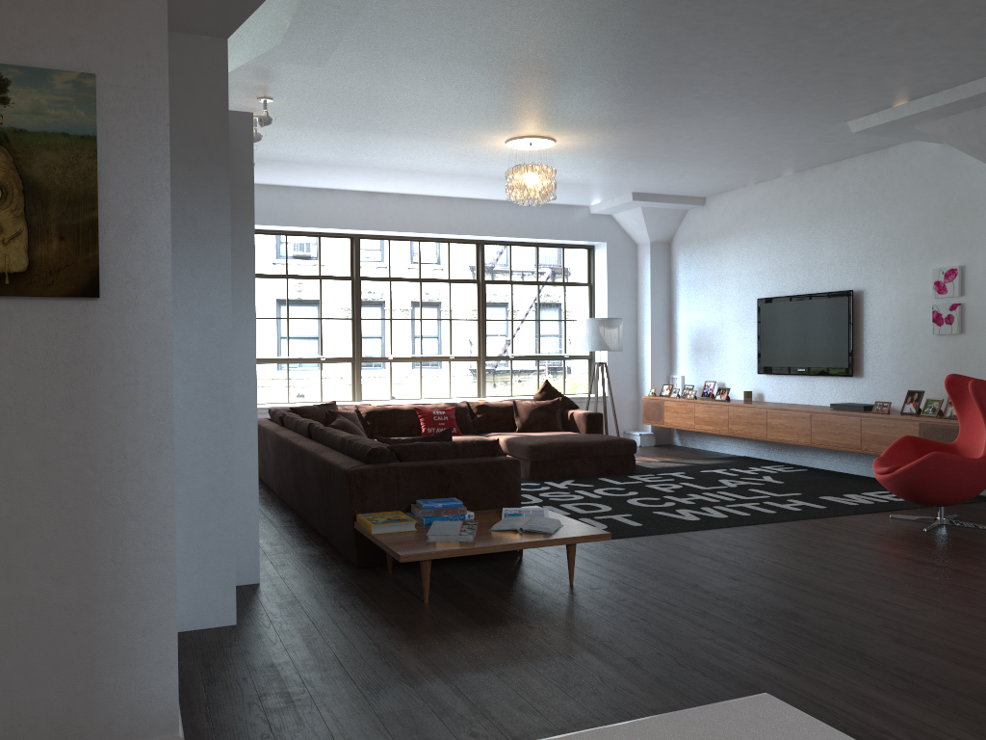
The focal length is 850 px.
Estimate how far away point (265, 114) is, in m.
6.010
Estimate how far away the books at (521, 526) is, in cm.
441.7
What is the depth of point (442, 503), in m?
4.652
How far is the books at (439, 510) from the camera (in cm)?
466.6
